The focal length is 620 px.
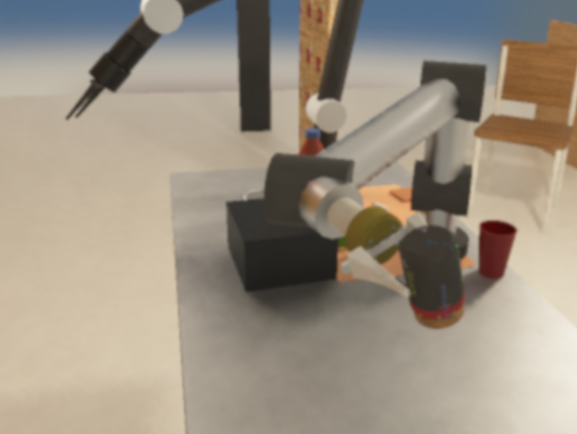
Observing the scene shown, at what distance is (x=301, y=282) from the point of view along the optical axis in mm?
1060

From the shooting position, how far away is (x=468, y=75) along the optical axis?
97.7cm

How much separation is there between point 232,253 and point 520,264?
1883 mm

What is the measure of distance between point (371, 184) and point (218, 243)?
18.21 inches

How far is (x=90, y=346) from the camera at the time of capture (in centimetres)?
214.2

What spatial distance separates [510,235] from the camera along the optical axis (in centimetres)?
103.2

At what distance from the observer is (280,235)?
102.1 centimetres

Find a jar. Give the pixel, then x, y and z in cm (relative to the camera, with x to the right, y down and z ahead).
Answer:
[434, 276], at (14.3, 5.8, 59.7)

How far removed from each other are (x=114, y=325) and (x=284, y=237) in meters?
1.420

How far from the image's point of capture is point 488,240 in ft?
3.430

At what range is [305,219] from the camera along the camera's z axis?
2.588ft

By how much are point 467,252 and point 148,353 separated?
130.0cm

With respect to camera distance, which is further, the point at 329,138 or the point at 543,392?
the point at 329,138

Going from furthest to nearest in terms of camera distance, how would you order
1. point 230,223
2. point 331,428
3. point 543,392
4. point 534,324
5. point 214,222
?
point 214,222 → point 230,223 → point 534,324 → point 543,392 → point 331,428

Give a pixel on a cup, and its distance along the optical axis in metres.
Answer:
(495, 247), 1.044 metres

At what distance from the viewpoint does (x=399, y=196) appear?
1409 mm

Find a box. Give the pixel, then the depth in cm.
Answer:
(277, 249), 102.2 cm

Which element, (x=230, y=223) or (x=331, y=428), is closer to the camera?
(x=331, y=428)

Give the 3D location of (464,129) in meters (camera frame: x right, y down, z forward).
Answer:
(0.300, -0.150, 1.030)

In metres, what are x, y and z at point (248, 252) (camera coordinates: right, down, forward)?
(-0.063, 0.057, 1.011)
